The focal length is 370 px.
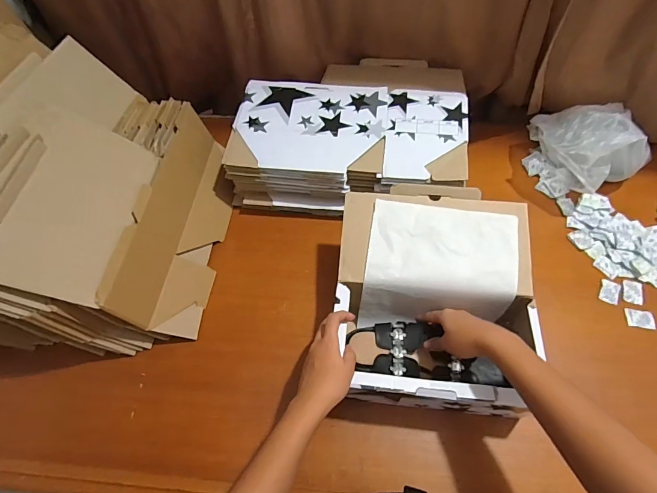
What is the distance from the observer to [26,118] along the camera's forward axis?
0.537m

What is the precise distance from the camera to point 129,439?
0.556 metres

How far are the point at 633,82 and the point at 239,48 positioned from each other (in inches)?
30.22

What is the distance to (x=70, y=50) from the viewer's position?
1.984 feet

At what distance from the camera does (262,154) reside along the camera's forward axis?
2.196 ft

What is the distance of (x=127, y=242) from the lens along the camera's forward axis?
54.4 cm

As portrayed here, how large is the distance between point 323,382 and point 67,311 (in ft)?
1.189

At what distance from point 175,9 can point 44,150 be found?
386 mm

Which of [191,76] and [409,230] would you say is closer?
[409,230]

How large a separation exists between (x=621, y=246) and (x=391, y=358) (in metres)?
0.478

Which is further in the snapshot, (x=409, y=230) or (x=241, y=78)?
(x=241, y=78)

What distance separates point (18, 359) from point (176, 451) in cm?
37.4

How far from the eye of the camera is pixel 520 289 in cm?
53.2

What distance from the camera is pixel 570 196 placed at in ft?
2.410

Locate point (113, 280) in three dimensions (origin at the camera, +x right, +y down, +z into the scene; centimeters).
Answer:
(-30.4, 4.8, 52.2)

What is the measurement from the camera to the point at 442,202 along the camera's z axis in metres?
0.576

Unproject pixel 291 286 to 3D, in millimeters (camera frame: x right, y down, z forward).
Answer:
(-67, 73, 672)

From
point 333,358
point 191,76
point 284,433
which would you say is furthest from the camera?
point 191,76

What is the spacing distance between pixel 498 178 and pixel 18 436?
96.0 centimetres

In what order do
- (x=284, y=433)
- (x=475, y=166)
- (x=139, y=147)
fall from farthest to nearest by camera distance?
(x=475, y=166) > (x=139, y=147) > (x=284, y=433)

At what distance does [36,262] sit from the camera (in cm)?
48.2

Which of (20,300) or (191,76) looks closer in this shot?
(20,300)

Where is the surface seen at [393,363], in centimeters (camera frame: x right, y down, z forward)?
(9.4, 17.1, 53.9)
